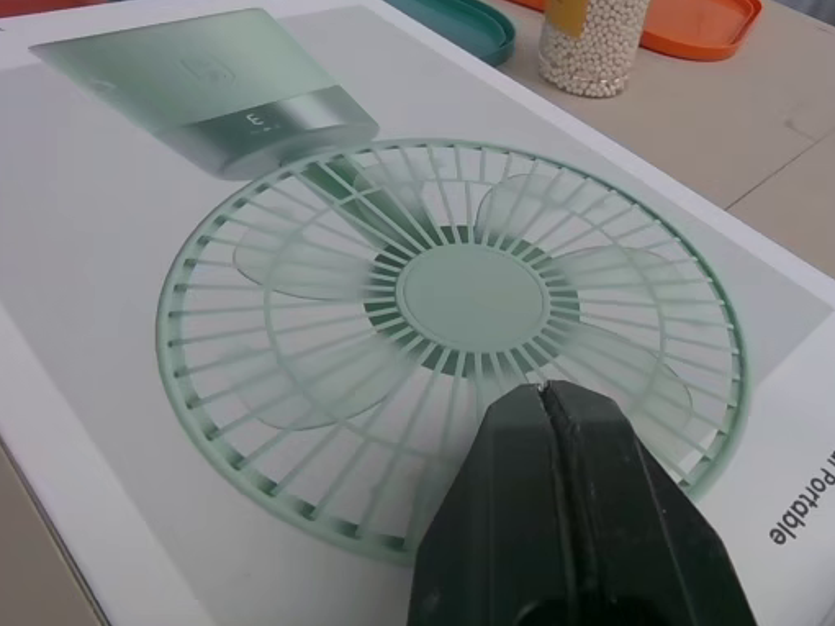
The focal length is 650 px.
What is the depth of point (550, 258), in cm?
13.9
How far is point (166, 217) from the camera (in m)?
0.128
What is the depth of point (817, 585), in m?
0.099
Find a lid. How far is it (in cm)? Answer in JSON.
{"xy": [703, 15], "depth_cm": 50.2}
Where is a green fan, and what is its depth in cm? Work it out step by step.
Location: (369, 294)
Endpoints: (173, 401), (712, 276)
Span in pixels = √((712 − 173)² + (401 − 276)²) = 553 px
Actual span ≈ 11.0 cm
Distance = focal length × actual span / span in pixels = 650 × 11.0 / 553 = 12.9 cm
